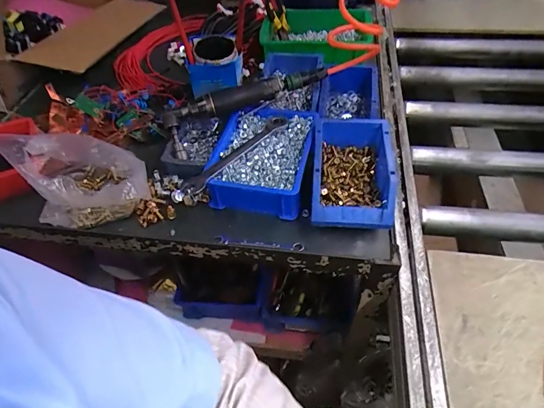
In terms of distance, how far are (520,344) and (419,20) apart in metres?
0.982

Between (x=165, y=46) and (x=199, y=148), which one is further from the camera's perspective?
(x=165, y=46)

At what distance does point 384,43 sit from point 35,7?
0.975 meters

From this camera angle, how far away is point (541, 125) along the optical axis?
77.1 centimetres

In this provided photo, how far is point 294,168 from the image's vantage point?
56.5cm

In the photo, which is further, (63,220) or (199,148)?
(199,148)

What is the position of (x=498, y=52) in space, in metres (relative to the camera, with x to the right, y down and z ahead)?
(0.555, -0.372, 0.916)

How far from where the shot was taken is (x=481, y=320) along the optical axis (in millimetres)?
460

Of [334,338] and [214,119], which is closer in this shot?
[214,119]

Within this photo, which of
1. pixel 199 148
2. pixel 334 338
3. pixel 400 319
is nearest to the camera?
pixel 400 319

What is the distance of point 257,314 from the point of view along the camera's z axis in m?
0.818

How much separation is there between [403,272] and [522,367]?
16.3 centimetres

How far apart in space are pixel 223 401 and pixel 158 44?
818mm

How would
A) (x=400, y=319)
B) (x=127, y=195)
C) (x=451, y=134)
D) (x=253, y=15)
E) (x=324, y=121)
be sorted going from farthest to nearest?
(x=451, y=134), (x=253, y=15), (x=324, y=121), (x=127, y=195), (x=400, y=319)

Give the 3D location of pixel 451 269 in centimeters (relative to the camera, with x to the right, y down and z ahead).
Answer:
(24.3, 8.9, 50.7)

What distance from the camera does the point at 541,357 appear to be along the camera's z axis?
428mm

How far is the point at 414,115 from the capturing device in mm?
763

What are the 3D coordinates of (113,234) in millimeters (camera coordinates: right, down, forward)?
(-235, 46, 553)

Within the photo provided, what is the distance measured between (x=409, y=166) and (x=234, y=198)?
0.984 feet

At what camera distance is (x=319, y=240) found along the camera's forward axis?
0.540 meters

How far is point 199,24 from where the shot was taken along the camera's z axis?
859mm

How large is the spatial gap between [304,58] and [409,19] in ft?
1.846

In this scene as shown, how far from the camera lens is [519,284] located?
0.489 m
